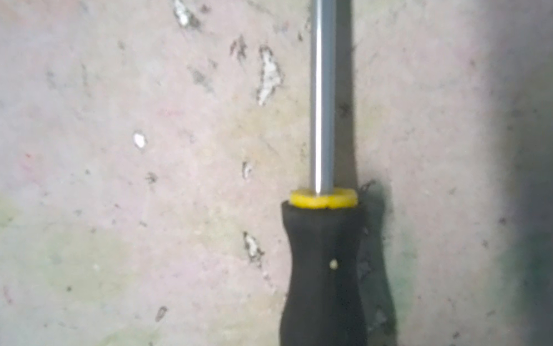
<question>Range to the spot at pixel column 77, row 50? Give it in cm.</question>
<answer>Approx. 9.2 cm</answer>
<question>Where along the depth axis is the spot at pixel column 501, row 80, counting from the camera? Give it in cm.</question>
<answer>Approx. 7.4 cm</answer>
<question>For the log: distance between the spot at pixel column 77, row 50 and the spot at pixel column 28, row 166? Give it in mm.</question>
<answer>Approx. 30 mm</answer>
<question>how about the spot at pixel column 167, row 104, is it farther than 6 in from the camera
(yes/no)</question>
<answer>No</answer>
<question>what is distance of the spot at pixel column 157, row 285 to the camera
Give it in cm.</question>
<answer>Approx. 9.8 cm</answer>
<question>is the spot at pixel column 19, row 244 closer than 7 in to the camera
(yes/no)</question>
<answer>Yes</answer>
